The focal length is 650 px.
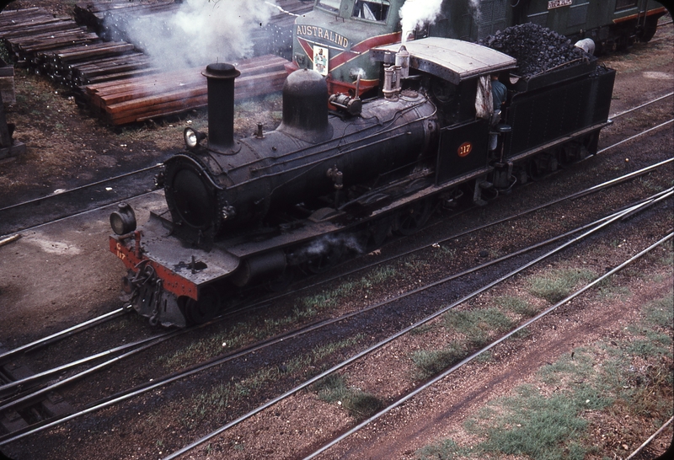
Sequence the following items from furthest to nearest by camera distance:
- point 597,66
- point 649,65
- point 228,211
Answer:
point 649,65, point 597,66, point 228,211

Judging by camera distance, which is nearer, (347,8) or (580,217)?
(580,217)

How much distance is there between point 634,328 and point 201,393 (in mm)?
5314

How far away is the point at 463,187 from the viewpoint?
1114cm

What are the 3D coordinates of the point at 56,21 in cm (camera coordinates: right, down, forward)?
(-765, -569, 1772)

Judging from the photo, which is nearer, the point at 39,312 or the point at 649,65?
the point at 39,312

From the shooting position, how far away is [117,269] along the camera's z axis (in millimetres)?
9188

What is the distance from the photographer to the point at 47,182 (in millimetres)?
11961

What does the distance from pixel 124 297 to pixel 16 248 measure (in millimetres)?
2501

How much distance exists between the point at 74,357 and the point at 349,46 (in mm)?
9063

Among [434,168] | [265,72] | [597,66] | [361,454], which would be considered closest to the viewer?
[361,454]

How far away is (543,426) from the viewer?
20.7 feet

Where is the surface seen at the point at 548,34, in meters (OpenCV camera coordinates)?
(3.96, -3.66, 12.18)

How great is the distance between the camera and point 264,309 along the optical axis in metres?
8.35

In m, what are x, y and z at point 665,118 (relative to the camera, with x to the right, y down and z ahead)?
(8.05, -2.73, 15.87)

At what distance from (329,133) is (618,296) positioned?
4.49 metres

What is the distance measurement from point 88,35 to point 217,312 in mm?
11560

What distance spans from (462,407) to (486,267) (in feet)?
10.9

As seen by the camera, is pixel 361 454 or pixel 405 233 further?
pixel 405 233

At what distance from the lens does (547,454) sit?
19.6ft

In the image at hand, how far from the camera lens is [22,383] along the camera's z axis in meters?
6.71

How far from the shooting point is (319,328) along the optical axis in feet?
26.2

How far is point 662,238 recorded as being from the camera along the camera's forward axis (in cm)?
1048
